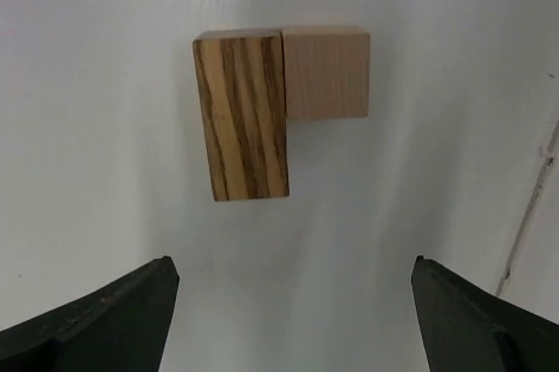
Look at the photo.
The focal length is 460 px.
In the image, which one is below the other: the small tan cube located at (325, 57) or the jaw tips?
the jaw tips
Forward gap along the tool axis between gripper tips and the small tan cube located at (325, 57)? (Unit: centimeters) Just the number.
5.9
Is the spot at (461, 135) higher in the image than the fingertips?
yes
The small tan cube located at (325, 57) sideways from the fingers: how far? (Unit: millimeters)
right by 11
